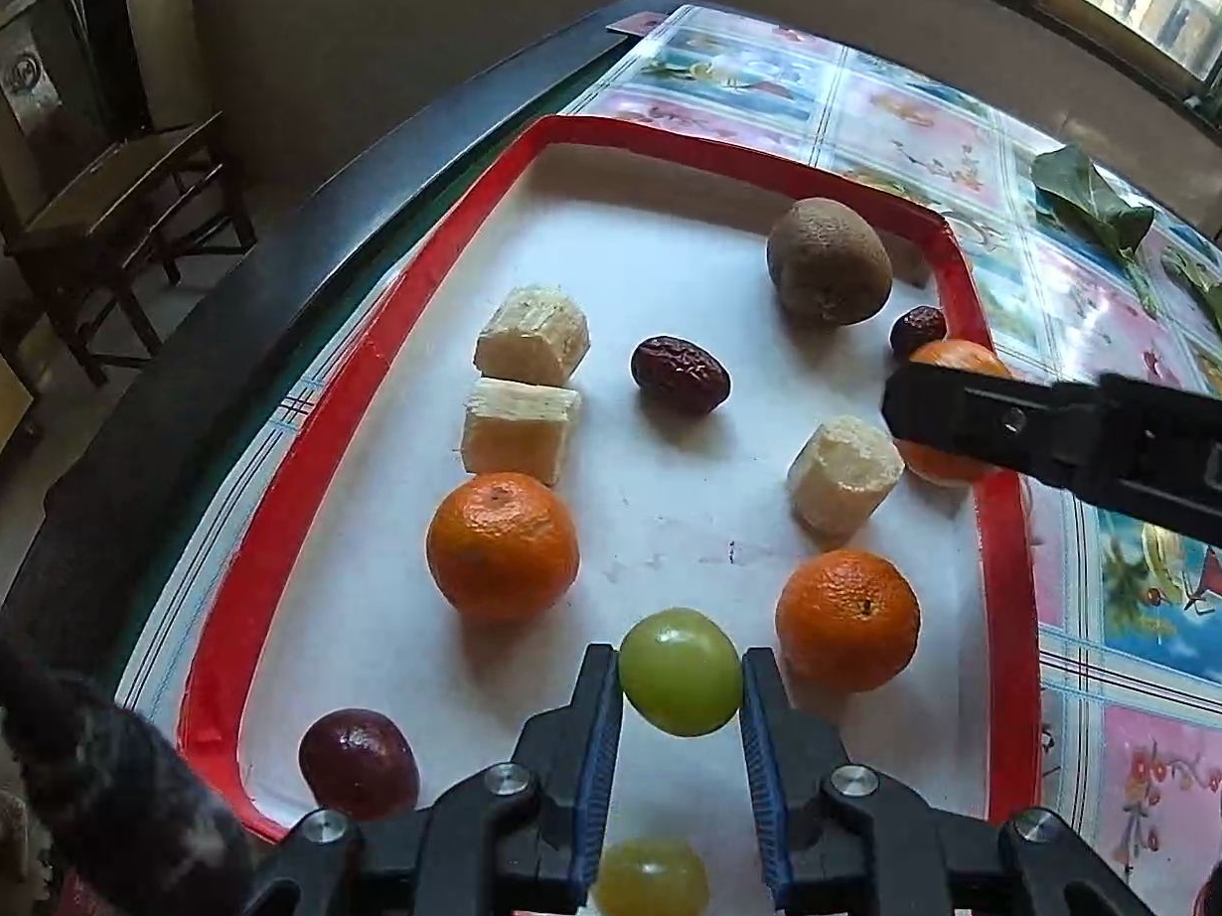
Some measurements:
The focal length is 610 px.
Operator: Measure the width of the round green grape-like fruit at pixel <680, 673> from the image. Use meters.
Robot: 0.027m
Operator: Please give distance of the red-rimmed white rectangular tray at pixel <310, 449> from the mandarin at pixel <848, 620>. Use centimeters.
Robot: 14.5cm
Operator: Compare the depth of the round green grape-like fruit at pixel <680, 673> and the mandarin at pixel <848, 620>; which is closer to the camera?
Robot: the round green grape-like fruit
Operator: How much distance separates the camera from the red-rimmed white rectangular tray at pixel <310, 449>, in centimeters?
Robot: 14.4cm
